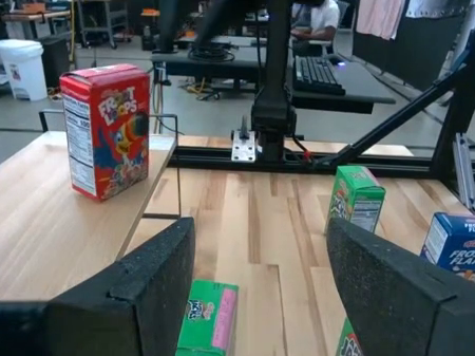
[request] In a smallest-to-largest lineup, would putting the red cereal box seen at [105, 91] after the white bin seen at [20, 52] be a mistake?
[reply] yes
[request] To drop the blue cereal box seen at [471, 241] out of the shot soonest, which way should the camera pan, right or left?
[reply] left
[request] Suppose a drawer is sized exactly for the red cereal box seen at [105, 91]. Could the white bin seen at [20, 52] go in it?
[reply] no
